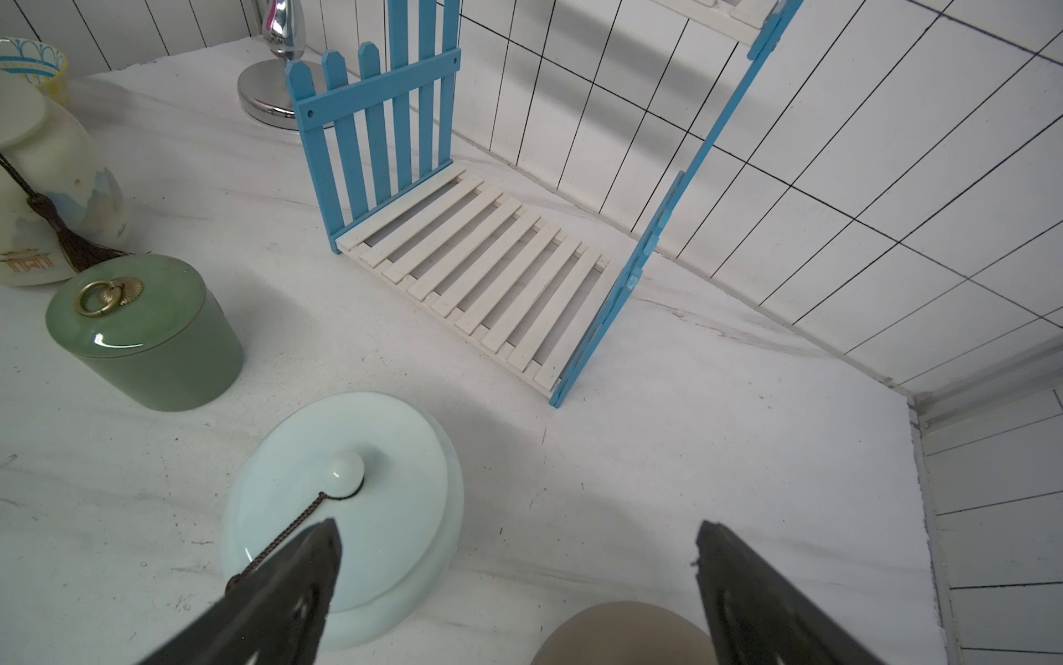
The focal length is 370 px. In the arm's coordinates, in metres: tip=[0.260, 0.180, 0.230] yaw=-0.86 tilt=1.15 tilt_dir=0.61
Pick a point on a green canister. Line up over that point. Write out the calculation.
Green canister: at (134, 315)
Spot straight below the gripper: (451, 613)
Offset right in the picture ≈ -0.225 m
Offset up in the picture ≈ 0.136 m
Picture right, in the arm's axes = (cos(yaw), sin(yaw)) = (cos(-0.86), sin(-0.86)) = (0.652, -0.758)
Picture up, in the arm's axes = (-sin(yaw), cos(yaw)) = (0.758, 0.652)
Move = offset right × picture right + offset up × picture up = -0.225 × (0.652, -0.758) + 0.136 × (0.758, 0.652) = (-0.044, 0.259) m
Goal = tip + move = (0.260, 0.180) + (-0.044, 0.259) = (0.216, 0.439) m
Distance to move = √((-0.044)² + 0.259²) = 0.263 m
Lined up already (within 0.02 m)? 0.263 ≥ 0.02, so no
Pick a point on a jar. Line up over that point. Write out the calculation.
Jar: at (97, 213)
Spot straight below the gripper: (451, 613)
Offset right in the picture ≈ -0.333 m
Offset up in the picture ≈ 0.248 m
Picture right, in the arm's axes = (cos(yaw), sin(yaw)) = (cos(-0.86), sin(-0.86)) = (0.652, -0.758)
Picture up, in the arm's axes = (-sin(yaw), cos(yaw)) = (0.758, 0.652)
Move = offset right × picture right + offset up × picture up = -0.333 × (0.652, -0.758) + 0.248 × (0.758, 0.652) = (-0.029, 0.414) m
Goal = tip + move = (0.260, 0.180) + (-0.029, 0.414) = (0.231, 0.594) m
Distance to move = √((-0.029)² + 0.414²) = 0.415 m
Lined up already (within 0.02 m)? 0.415 ≥ 0.02, so no
